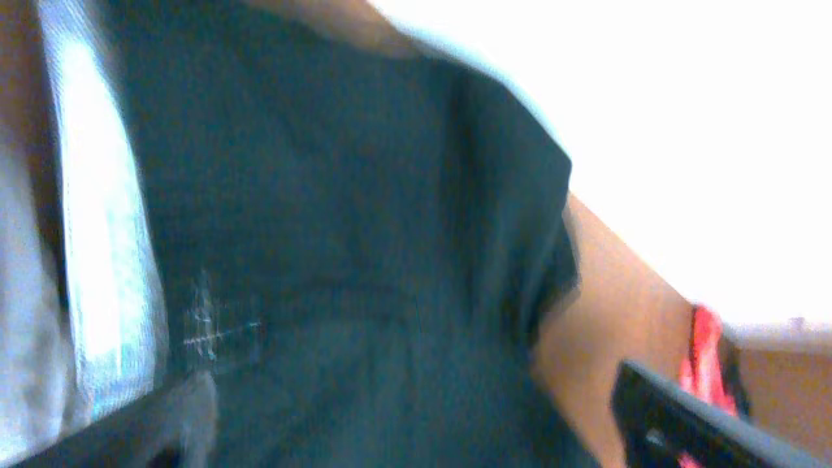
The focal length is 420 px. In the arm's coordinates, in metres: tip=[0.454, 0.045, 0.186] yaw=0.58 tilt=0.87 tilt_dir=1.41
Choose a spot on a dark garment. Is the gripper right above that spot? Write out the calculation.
Dark garment: pixel (356, 173)
Spot straight below the gripper: (205, 328)
Gap right in the image ≈ 0.098 m
Gap up in the image ≈ 0.113 m
Image right, in the arm's axes = (cos(yaw), sin(yaw)) = (cos(0.58), sin(0.58)) = (0.836, 0.548)
Image up, in the arm's axes = (-sin(yaw), cos(yaw)) = (-0.548, 0.836)
Move = gap right × image right + gap up × image up = 0.098 × (0.836, 0.548) + 0.113 × (-0.548, 0.836) = (0.020, 0.148) m
Target = tip + move = (0.454, 0.045) + (0.020, 0.148) = (0.474, 0.193) m
Distance to move = √(0.020² + 0.148²) = 0.149 m
Lined up (within 0.02 m)? 0.149 ≥ 0.02, so no
